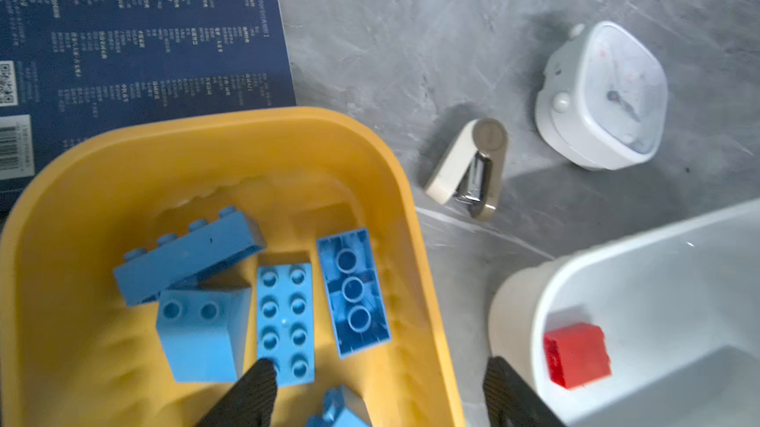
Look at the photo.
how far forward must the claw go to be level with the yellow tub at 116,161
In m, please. That'd be 0.062 metres.
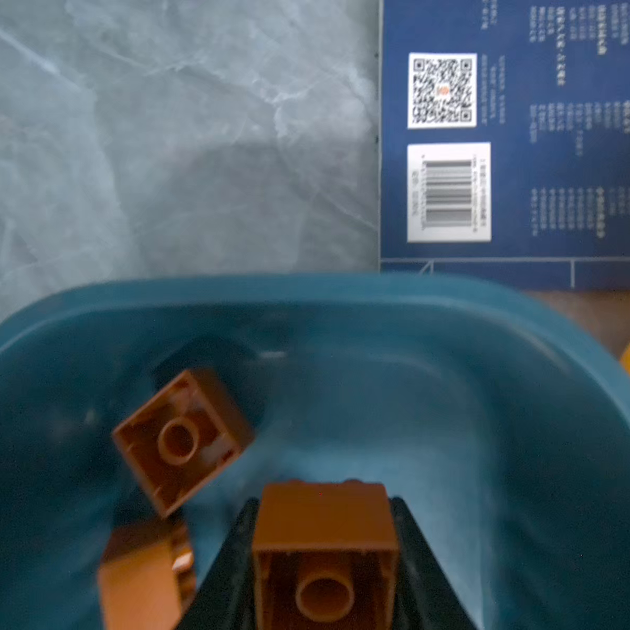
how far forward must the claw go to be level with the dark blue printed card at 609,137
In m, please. That'd be 0.074 metres.
